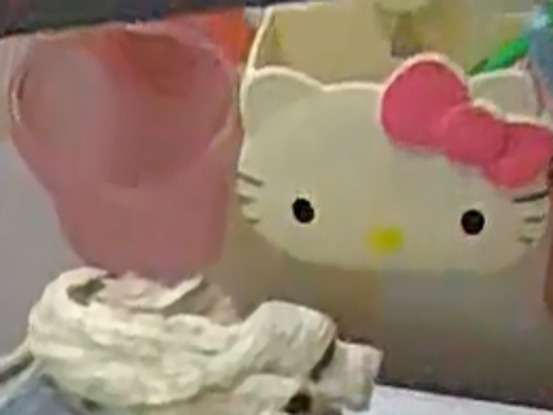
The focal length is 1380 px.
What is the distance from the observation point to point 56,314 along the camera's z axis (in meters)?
0.538

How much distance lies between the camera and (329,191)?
57.1cm

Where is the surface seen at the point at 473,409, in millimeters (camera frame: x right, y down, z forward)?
(96, 98, 664)

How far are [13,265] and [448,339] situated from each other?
313 mm

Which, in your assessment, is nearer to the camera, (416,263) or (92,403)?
(92,403)

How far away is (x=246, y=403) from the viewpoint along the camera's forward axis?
52.5cm

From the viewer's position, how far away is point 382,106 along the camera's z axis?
533 mm

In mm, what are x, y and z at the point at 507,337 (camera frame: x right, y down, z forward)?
(106, 60, 628)

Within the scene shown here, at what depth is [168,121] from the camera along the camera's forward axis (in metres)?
0.642

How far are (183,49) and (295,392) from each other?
16.9cm

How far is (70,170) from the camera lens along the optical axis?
69.2 cm

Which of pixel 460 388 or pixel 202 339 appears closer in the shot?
pixel 202 339

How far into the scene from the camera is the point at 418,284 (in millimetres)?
611

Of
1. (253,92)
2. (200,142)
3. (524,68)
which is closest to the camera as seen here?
(524,68)

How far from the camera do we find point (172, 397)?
52.8cm

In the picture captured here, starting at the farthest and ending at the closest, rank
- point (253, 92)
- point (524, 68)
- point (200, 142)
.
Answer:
1. point (200, 142)
2. point (253, 92)
3. point (524, 68)

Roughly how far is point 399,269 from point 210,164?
103 millimetres

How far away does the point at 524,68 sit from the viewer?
500mm

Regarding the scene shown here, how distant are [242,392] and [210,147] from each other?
14.7 centimetres

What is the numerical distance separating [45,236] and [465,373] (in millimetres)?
278

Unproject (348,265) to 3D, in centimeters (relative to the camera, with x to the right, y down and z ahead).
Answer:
(3.2, 2.6, 61.1)

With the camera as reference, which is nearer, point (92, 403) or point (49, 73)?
point (92, 403)

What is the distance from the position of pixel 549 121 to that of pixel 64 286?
198mm
